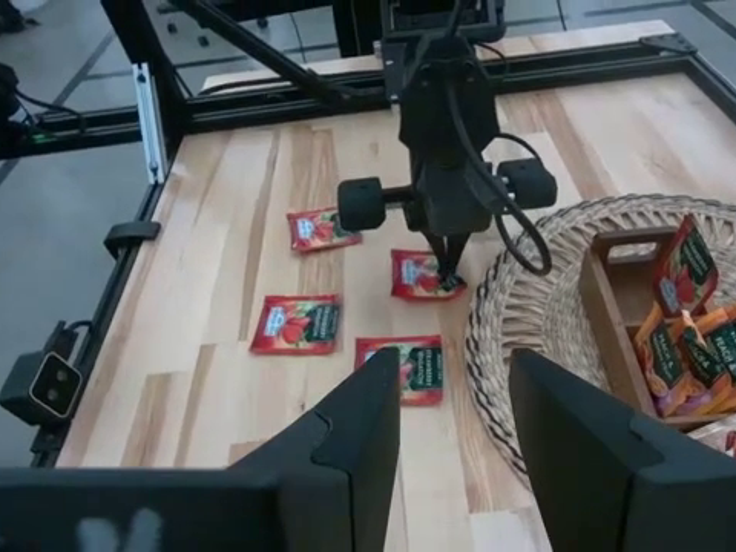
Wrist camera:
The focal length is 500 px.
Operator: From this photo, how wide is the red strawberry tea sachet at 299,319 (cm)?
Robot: Best guess: 7.5 centimetres.
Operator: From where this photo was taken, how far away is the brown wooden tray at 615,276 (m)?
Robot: Roughly 0.431 metres.
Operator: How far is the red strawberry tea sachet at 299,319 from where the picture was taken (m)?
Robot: The red strawberry tea sachet at 299,319 sits about 0.461 metres away.
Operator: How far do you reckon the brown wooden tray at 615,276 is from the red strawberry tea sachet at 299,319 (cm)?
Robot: I'd say 28.5 centimetres.
